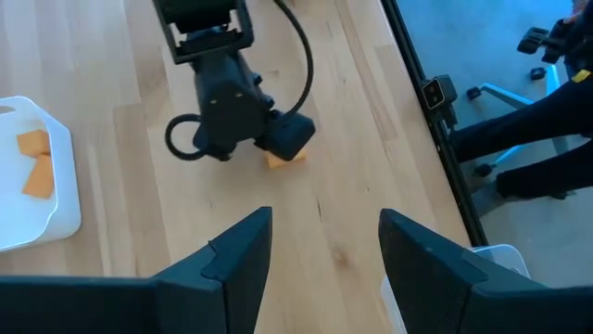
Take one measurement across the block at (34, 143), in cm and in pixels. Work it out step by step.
Actual span ≈ 3.5 cm
Edge pixels: (31, 132), (37, 155)
Span in the image = √((37 − 31)² + (155 − 132)²) = 24 px
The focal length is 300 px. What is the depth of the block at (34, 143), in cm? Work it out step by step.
Depth = focal length × actual span ÷ span in the image = 300 × 3.5 ÷ 24 = 43.8 cm
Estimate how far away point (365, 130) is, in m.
0.528
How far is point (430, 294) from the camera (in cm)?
7.2
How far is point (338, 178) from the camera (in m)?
0.503
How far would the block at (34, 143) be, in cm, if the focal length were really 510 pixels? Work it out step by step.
Depth = focal length × actual span ÷ span in the image = 510 × 3.5 ÷ 24 = 74.4 cm
